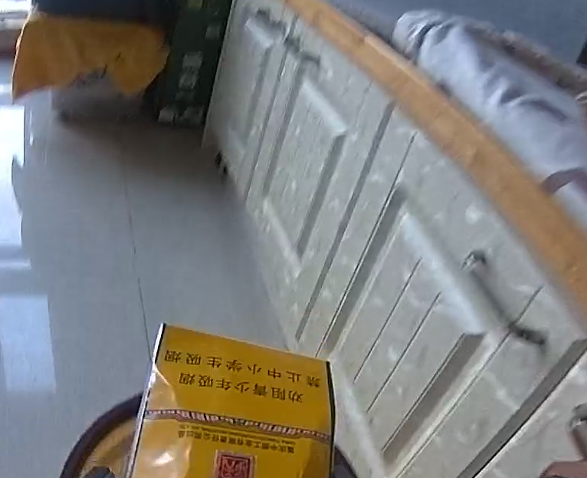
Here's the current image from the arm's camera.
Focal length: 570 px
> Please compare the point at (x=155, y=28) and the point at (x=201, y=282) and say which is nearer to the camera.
The point at (x=201, y=282).
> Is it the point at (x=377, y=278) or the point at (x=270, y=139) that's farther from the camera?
The point at (x=270, y=139).
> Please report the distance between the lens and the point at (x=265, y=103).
38.8 inches.
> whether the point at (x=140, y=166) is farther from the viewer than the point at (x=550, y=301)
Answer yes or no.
Yes.
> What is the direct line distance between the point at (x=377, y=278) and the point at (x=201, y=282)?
17.0 inches.
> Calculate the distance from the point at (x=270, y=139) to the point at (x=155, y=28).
19.9 inches.
